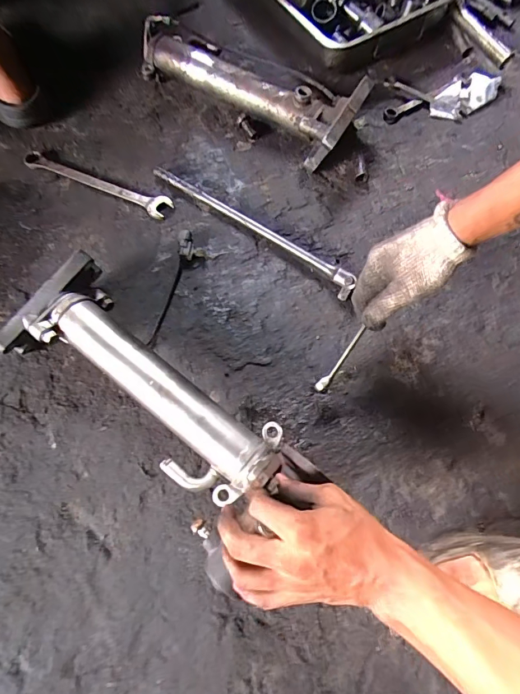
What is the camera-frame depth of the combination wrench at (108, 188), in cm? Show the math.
Opposite edges: (25, 157), (174, 208)
Real size parallel to the image plane: about 24.1 cm
Apparent size = sqrt((174 - 25)^2 + (208 - 157)^2) = 157 px
Focal length: about 400 px
Distance = focal length * real size / apparent size = 400 * 24.1 / 157 = 61.4 cm
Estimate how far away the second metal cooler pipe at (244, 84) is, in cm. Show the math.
Opposite edges: (142, 52), (356, 115)
Real size parallel to the image plane: about 34.9 cm
Apparent size = sqrt((356 - 142)^2 + (115 - 52)^2) = 223 px
Distance = focal length * real size / apparent size = 400 * 34.9 / 223 = 62.6 cm
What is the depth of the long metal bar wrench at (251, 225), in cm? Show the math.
Opposite edges: (158, 167), (350, 297)
Real size parallel to the image plane: about 33.0 cm
Apparent size = sqrt((350 - 158)^2 + (297 - 167)^2) = 232 px
Distance = focal length * real size / apparent size = 400 * 33.0 / 232 = 56.9 cm
